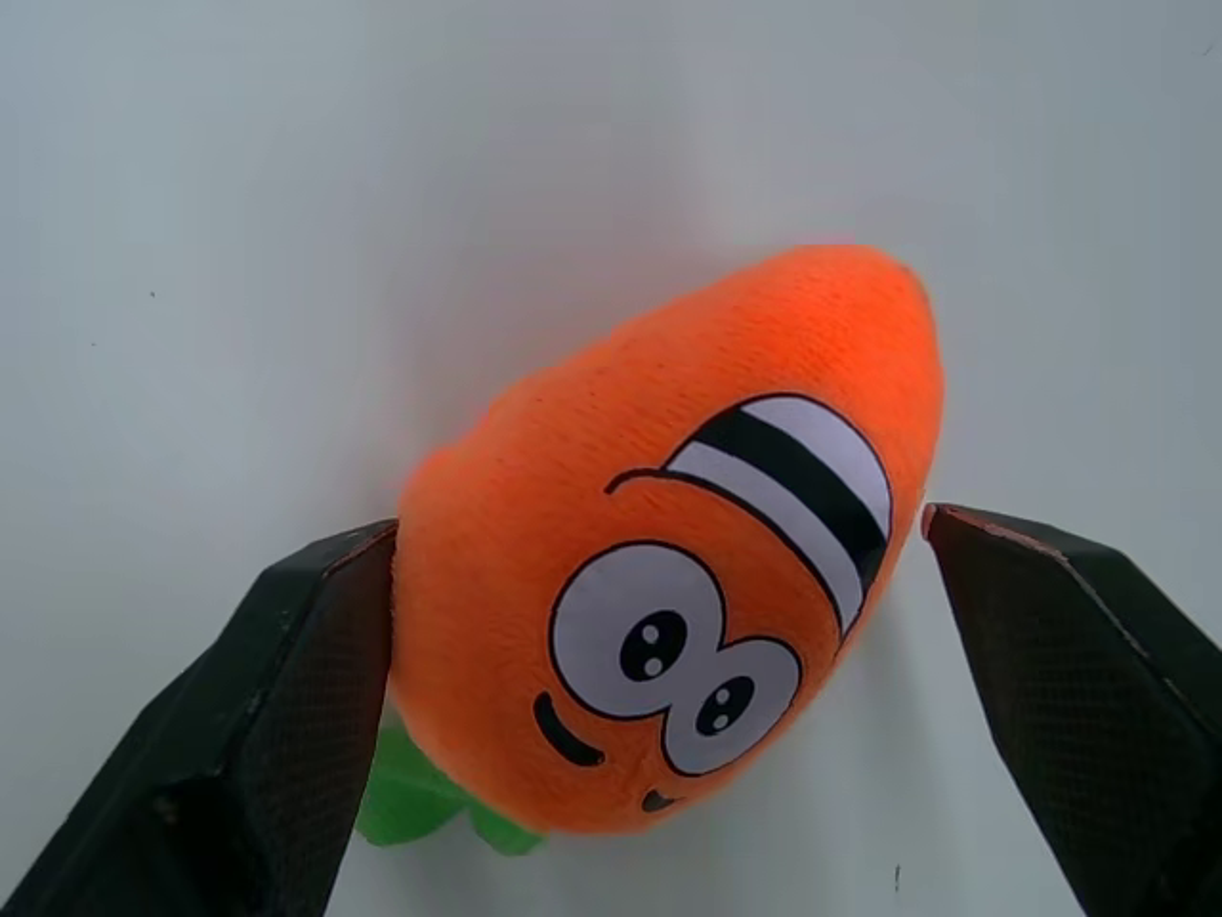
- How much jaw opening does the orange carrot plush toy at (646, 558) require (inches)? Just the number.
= 3.0
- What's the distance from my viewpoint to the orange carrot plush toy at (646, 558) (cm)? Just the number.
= 8.6
